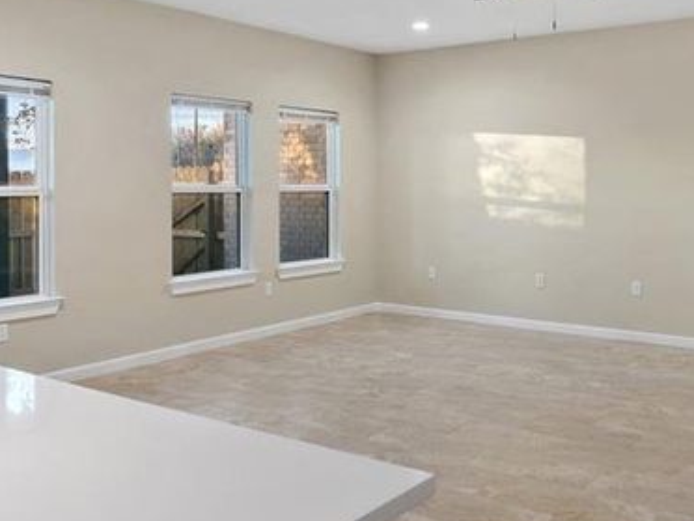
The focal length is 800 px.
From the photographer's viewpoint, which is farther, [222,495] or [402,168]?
[402,168]

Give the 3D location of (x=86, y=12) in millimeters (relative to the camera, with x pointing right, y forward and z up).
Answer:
(-1797, 5429, 1733)

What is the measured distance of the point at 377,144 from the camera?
821 centimetres

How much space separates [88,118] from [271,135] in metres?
1.83

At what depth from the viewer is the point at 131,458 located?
139 cm

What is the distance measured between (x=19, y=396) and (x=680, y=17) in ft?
19.6

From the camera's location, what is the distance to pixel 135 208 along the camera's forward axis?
5884 millimetres

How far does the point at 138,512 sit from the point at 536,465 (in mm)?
3086

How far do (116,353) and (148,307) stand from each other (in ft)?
1.30

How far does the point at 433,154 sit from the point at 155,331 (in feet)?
10.6

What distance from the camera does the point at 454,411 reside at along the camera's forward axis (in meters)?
4.85

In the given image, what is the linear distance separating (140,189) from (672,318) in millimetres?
4345

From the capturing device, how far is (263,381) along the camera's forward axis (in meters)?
5.54

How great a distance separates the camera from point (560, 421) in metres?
4.63

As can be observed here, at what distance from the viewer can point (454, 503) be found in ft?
11.6

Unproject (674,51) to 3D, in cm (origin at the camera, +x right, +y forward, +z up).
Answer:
(271, 626, 173)

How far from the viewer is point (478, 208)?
299 inches

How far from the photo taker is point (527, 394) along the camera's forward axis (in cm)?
519

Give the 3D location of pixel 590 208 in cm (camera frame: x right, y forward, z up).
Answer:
(214, 687, 47)

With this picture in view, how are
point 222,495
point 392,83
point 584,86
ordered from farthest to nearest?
point 392,83 > point 584,86 > point 222,495

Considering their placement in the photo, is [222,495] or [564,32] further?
[564,32]

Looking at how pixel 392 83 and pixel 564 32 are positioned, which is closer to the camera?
pixel 564 32

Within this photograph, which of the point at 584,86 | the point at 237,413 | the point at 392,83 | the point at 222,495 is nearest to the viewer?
the point at 222,495
